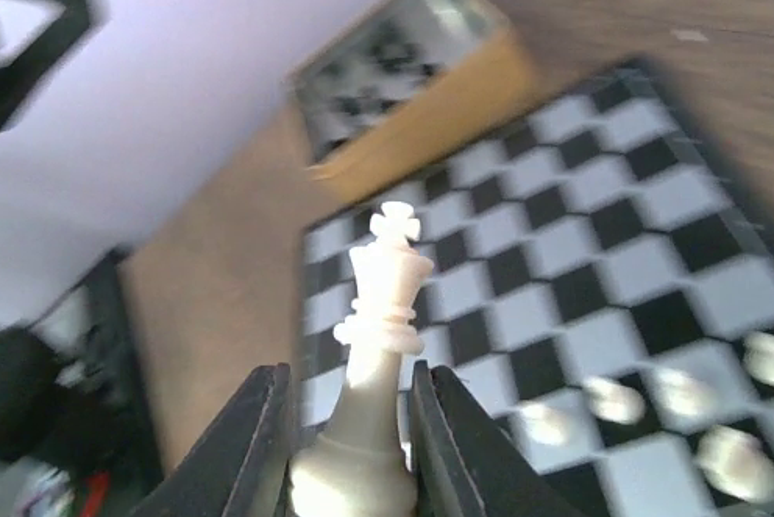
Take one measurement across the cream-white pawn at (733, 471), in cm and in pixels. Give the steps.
Physical size ≈ 2.3 cm
Edges: (716, 489), (759, 446)
Size in the image = √((759 - 716)² + (489 - 446)²) = 61 px
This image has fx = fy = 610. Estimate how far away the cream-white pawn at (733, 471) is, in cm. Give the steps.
Depth = focal length × physical size / size in the image = 610 × 2.3 / 61 = 23.0 cm
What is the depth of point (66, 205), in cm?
71.3
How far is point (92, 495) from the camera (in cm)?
44.9
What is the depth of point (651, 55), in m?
0.41
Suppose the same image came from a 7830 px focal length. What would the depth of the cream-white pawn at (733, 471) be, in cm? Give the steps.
Depth = focal length × physical size / size in the image = 7830 × 2.3 / 61 = 295.2 cm
